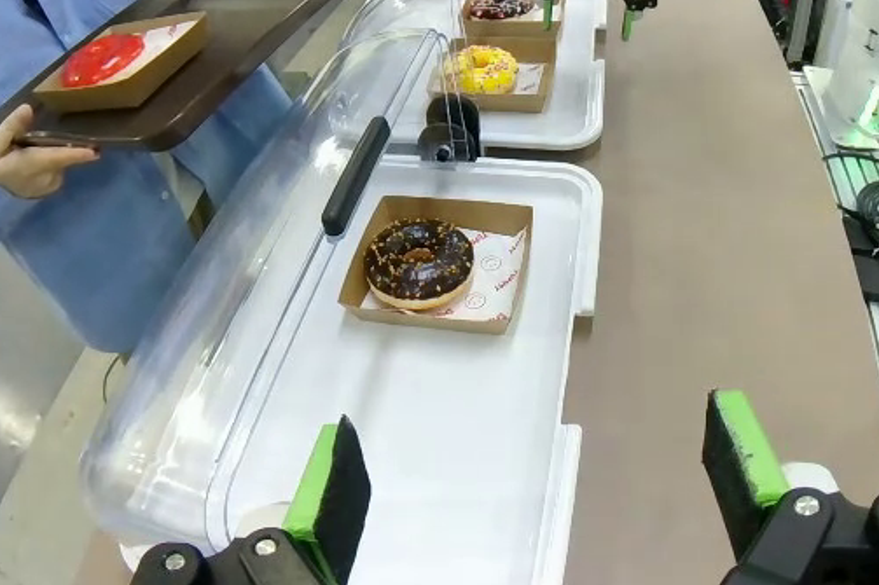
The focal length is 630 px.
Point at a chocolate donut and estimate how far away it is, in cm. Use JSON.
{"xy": [420, 257], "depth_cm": 54.4}
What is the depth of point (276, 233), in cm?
60.0
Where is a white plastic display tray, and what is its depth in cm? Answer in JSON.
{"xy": [455, 411], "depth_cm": 45.4}
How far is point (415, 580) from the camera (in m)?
0.359
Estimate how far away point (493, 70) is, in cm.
74.5
